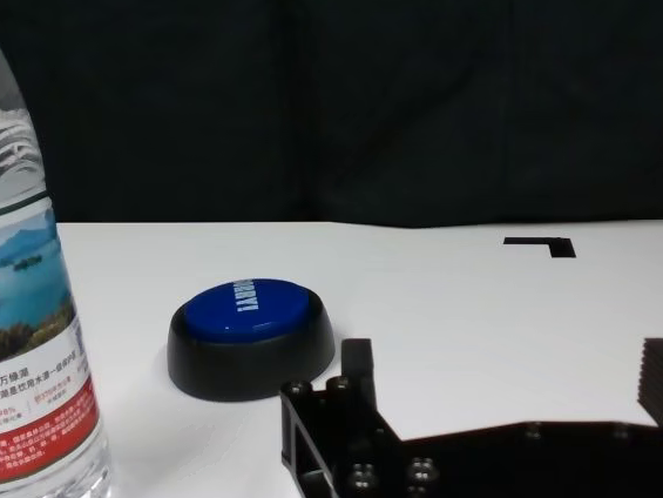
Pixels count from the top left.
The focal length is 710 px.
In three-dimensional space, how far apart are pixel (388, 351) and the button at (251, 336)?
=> 8 cm.
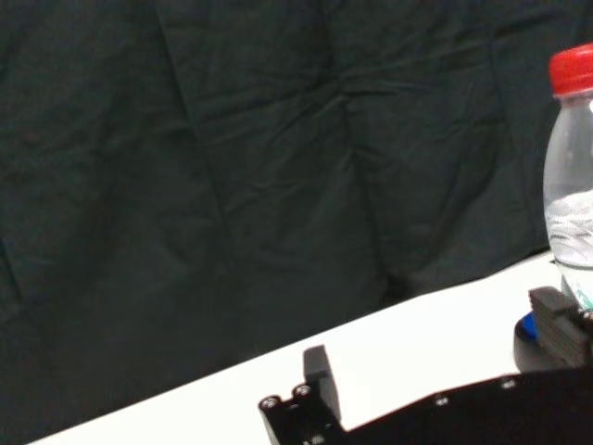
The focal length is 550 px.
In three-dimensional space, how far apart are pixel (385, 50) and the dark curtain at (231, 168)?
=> 21 cm.
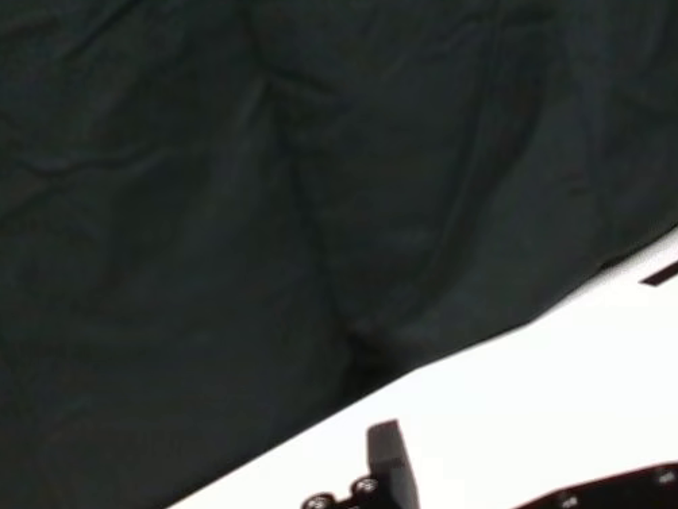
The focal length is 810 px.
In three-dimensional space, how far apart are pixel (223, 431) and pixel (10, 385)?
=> 11 cm.
